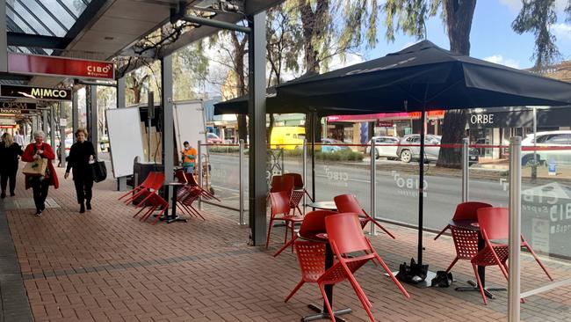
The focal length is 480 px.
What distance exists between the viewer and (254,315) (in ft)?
14.6

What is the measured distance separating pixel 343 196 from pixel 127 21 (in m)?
5.00

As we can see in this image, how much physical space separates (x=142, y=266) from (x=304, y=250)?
8.85 ft

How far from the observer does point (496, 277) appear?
5.65 meters

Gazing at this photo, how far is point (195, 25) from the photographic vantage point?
8.63m

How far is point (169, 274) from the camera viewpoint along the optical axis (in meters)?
5.80

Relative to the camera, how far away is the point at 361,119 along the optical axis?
38.0 metres

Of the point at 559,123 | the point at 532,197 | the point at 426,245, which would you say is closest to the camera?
the point at 532,197

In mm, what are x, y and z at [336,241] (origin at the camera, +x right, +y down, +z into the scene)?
(434, 690, 4117)

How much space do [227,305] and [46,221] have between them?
20.2 ft

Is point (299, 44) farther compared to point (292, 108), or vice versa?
point (299, 44)

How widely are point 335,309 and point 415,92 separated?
3019 mm

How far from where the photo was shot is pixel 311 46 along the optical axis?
1459 centimetres

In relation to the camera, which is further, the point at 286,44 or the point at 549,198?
the point at 286,44

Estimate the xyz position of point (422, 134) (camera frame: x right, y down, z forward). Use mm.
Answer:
(1614, -317, 5668)

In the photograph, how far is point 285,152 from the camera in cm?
1013

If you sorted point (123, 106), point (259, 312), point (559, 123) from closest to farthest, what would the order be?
point (259, 312), point (123, 106), point (559, 123)

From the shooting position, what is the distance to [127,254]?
677 cm

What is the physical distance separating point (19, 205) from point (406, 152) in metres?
9.01

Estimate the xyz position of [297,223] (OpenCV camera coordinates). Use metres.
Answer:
(0.22, 1.19, 9.09)

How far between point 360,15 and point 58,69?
10162mm

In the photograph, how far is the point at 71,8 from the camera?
995 cm
